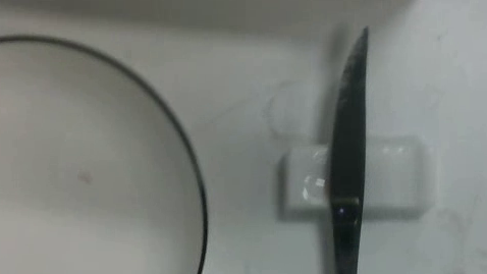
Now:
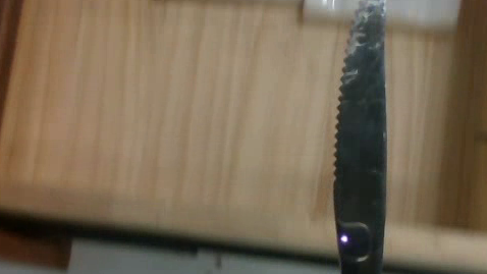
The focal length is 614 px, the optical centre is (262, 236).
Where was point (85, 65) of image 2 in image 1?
out of view
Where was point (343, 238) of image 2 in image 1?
moved
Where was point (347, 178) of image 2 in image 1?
moved
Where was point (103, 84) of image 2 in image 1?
out of view
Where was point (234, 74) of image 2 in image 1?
out of view
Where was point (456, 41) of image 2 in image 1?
out of view
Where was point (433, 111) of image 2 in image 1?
out of view
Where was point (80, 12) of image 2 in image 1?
out of view
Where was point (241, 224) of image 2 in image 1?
out of view
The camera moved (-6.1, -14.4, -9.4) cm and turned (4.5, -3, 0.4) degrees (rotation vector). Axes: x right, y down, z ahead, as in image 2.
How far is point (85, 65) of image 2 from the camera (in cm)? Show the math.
In image 1: out of view, so can't triangulate
Depth ~ 45.8 cm
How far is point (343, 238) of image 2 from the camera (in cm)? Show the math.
In image 1: it moved, so can't triangulate
Depth ~ 17.3 cm
